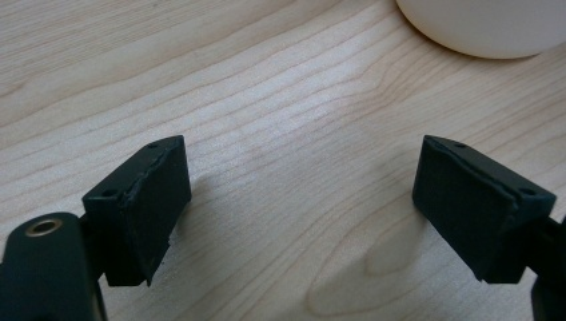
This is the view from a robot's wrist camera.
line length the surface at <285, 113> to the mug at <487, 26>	8.7 cm
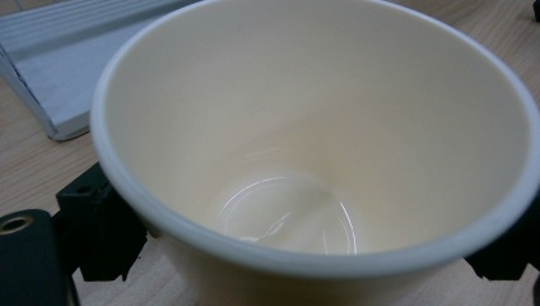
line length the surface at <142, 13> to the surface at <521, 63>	33.2 cm
